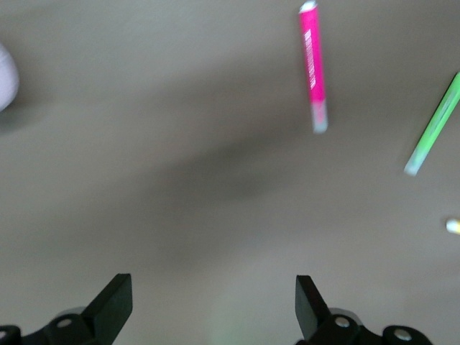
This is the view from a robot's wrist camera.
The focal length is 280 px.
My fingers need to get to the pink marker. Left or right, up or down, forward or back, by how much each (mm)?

right: 86mm / up: 209mm / forward: 126mm

